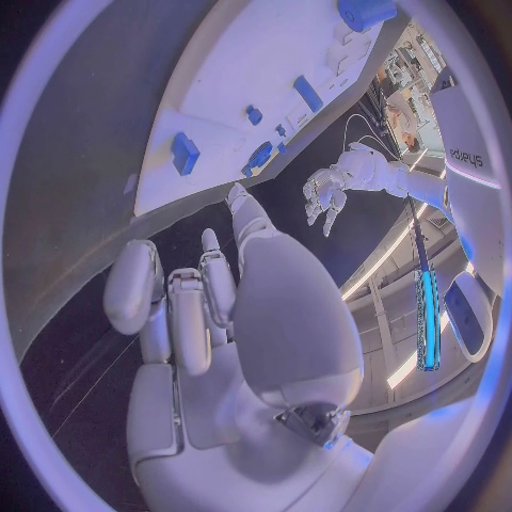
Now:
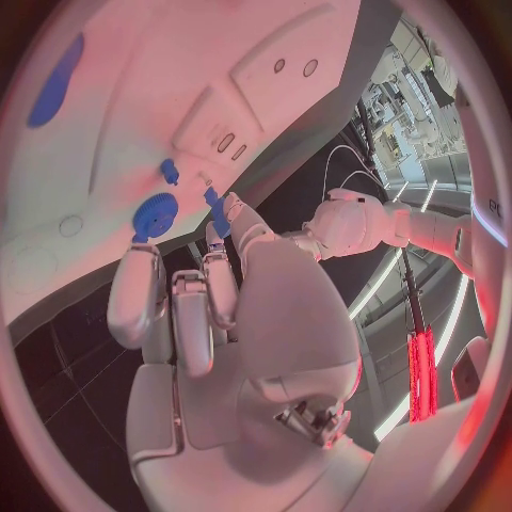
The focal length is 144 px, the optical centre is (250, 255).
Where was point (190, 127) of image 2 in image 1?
[292, 115]
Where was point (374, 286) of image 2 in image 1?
[390, 248]
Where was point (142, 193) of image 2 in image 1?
[261, 142]
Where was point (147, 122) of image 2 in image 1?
[284, 111]
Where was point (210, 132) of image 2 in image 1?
[296, 117]
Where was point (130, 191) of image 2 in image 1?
[260, 139]
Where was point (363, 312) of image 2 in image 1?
[379, 273]
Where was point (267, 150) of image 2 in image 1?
[309, 123]
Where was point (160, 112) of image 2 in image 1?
[288, 108]
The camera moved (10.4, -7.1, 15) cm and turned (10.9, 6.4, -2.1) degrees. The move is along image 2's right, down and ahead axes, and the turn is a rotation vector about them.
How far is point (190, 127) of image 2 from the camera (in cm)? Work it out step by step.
Same point in image 1: (292, 115)
Lens distortion: too large to triangulate
Depth by eye ≈ 9.3 cm
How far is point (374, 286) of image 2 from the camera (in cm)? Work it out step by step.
Same point in image 1: (390, 248)
Lens distortion: too large to triangulate
Depth by eye ≈ 182.1 cm
